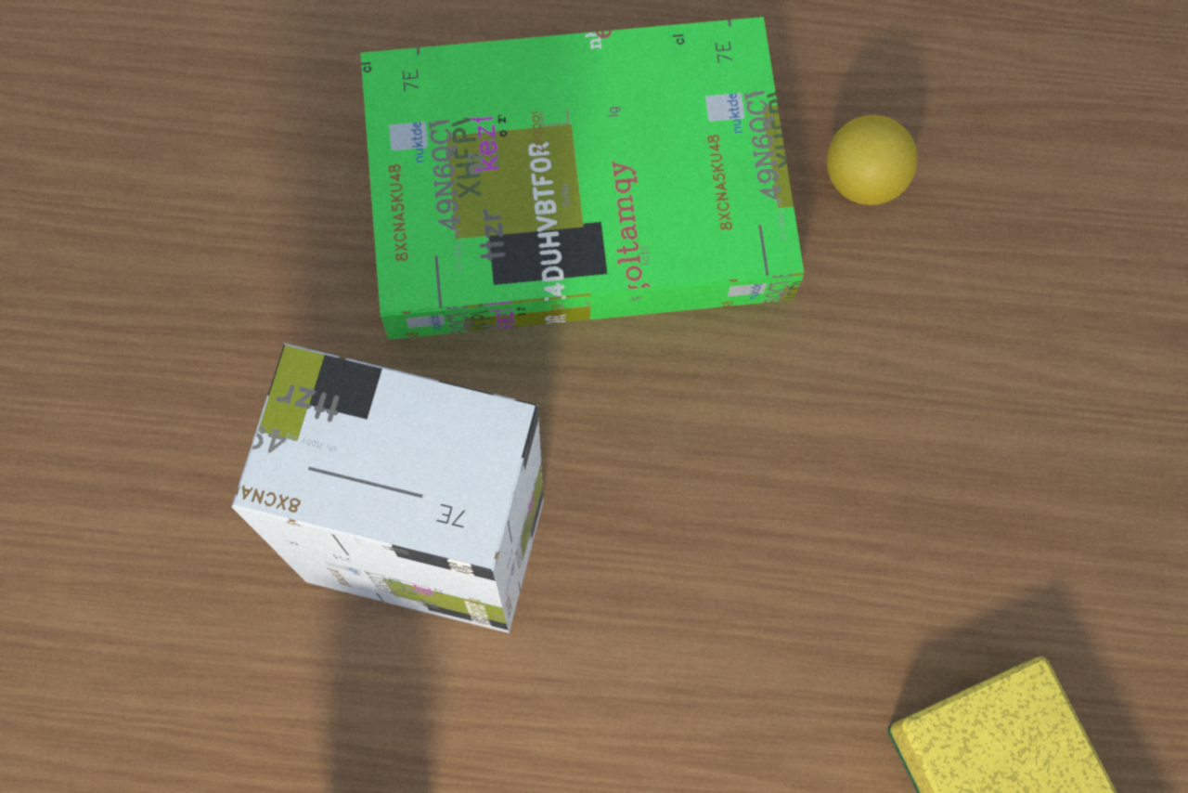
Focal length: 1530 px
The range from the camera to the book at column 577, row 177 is 71.5 cm.
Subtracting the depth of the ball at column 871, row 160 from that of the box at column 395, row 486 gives -17.5 cm.
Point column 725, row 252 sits 70.6 cm from the camera.
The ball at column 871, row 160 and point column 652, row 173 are 10.3 cm apart.
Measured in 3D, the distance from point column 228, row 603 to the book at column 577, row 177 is 25.2 cm.
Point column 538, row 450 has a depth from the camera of 60.5 cm.
